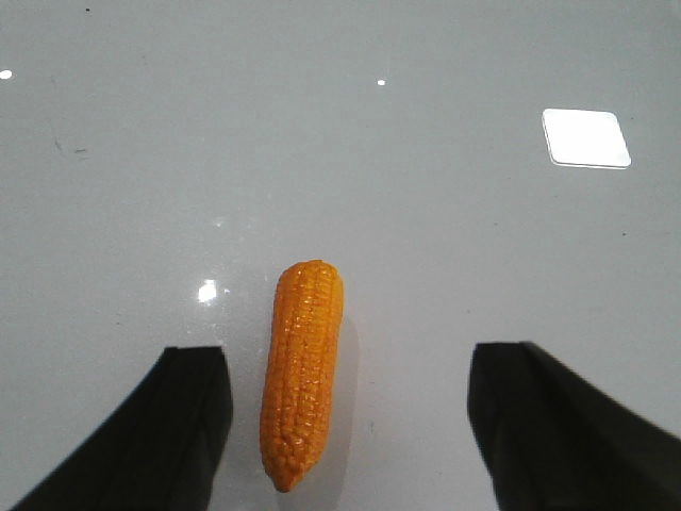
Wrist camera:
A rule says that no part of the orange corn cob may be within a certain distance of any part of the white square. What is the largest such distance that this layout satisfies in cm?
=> around 23.9 cm
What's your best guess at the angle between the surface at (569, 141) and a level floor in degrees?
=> around 1 degree
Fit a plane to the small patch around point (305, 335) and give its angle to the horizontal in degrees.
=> around 8 degrees
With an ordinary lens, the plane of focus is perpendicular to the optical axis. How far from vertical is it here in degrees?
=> around 55 degrees
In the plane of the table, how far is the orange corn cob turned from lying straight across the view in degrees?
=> around 87 degrees
